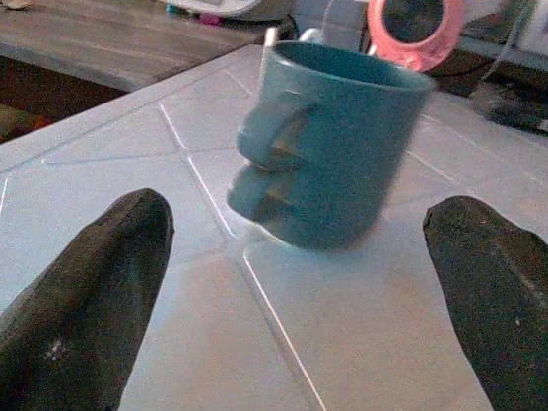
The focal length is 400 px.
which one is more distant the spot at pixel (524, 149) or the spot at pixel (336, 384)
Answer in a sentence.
Of the pair the spot at pixel (524, 149) and the spot at pixel (336, 384), the one farther out is the spot at pixel (524, 149).
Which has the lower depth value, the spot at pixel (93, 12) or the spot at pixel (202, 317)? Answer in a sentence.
The spot at pixel (93, 12) and the spot at pixel (202, 317) differ in depth, and the closer of them is the spot at pixel (202, 317).
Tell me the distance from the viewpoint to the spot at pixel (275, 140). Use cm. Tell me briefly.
The depth of the spot at pixel (275, 140) is 15.9 centimeters.
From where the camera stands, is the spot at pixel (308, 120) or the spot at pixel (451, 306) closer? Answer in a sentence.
In this photo, of the spot at pixel (308, 120) and the spot at pixel (451, 306), the one closer to the camera is the spot at pixel (451, 306).
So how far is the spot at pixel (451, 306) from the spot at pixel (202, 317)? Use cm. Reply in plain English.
Straight-line distance, the spot at pixel (451, 306) to the spot at pixel (202, 317): 8.9 centimeters.
